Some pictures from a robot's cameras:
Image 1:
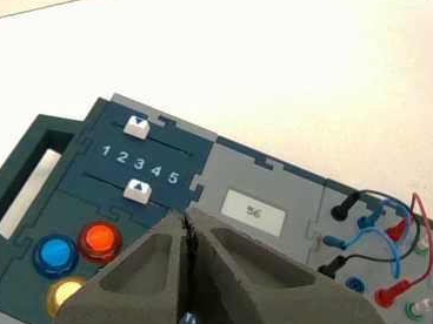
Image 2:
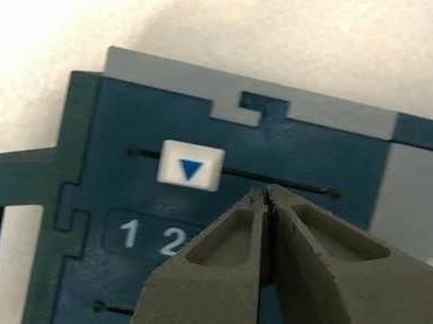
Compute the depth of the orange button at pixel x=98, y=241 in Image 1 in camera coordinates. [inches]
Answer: 14.1
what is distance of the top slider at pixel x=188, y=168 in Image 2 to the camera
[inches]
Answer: 6.2
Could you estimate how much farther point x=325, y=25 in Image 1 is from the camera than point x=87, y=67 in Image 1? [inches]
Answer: 5.3
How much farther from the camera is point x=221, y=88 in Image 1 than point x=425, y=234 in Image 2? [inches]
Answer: 16.9
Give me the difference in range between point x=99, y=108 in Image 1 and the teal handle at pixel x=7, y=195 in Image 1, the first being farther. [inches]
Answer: 2.3
